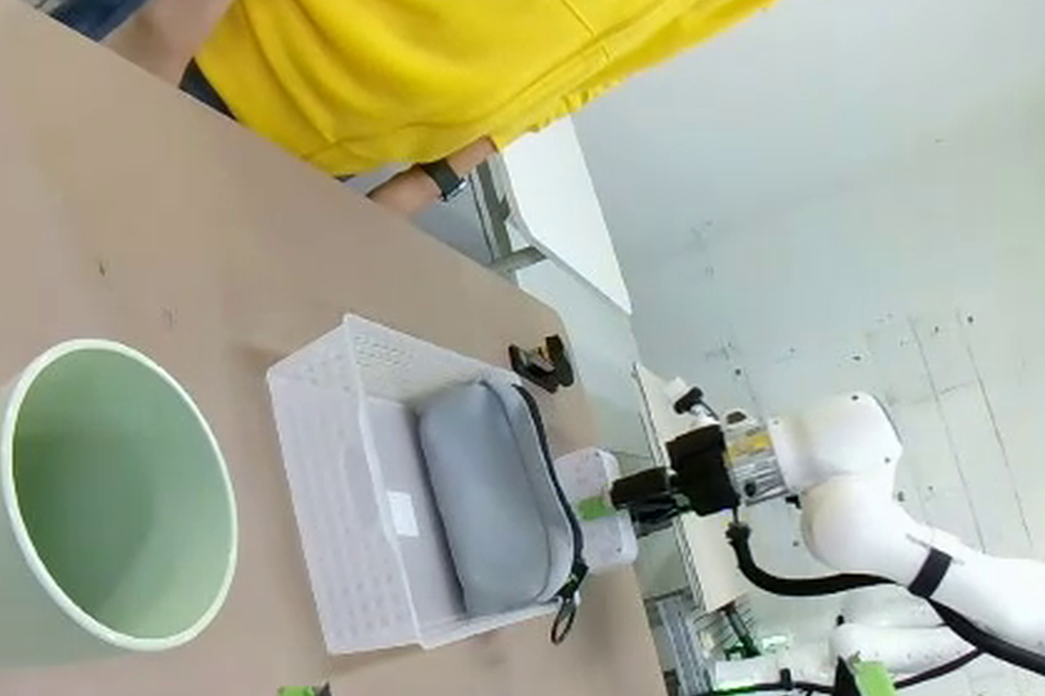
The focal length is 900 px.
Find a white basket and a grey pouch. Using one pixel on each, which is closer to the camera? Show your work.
White basket: at (385, 587), depth: about 53.1 cm
Grey pouch: at (512, 532), depth: about 68.3 cm
Comparison: 53.1 < 68.3
Closer: white basket
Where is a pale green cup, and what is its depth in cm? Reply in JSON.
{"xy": [63, 530], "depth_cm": 28.9}
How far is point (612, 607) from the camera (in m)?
1.071
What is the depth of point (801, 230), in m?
3.597
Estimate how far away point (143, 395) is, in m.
0.262
